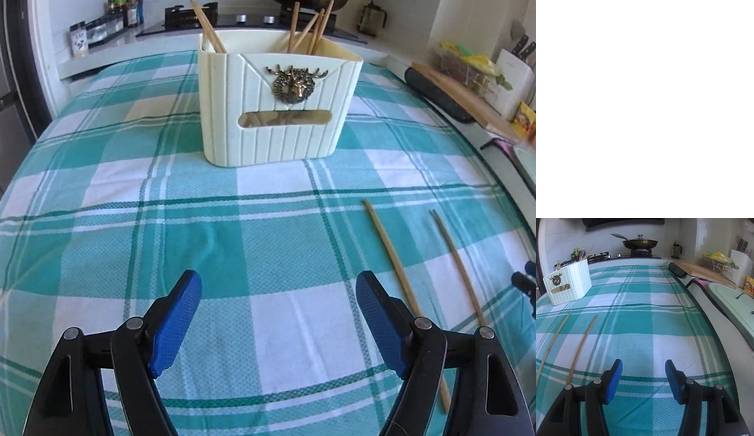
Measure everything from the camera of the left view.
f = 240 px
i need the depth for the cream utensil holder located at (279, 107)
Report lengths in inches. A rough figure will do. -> approx. 8 in
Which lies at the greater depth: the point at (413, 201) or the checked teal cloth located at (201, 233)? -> the point at (413, 201)
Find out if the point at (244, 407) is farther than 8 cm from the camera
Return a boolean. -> true
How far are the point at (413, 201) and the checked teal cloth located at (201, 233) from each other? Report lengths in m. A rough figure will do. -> approx. 0.24 m
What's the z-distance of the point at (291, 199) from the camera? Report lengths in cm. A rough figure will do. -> approx. 23 cm
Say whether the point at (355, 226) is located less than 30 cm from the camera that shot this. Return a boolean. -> true
